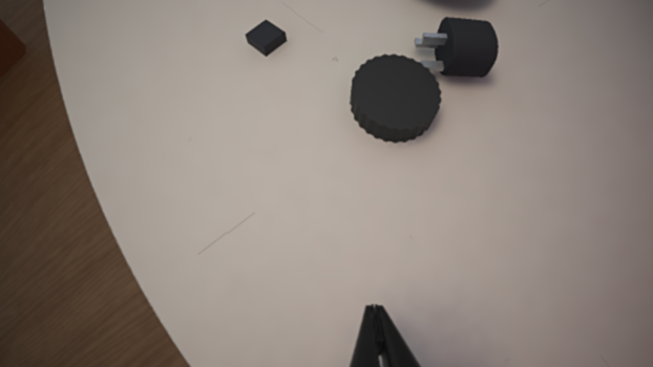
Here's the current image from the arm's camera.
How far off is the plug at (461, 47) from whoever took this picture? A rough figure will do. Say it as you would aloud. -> Twenty centimetres
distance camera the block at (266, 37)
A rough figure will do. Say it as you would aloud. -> Twenty-four centimetres
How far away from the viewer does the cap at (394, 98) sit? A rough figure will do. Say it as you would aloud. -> Twenty-one centimetres
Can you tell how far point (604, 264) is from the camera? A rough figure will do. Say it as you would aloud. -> Nineteen centimetres
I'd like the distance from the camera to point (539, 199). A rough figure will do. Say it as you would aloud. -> Twenty-one centimetres
